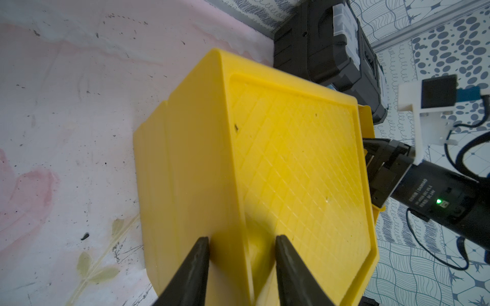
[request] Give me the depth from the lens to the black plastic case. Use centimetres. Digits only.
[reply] 38
